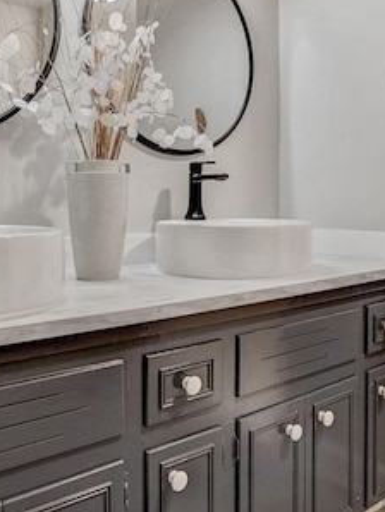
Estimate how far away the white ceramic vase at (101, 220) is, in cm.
139.6
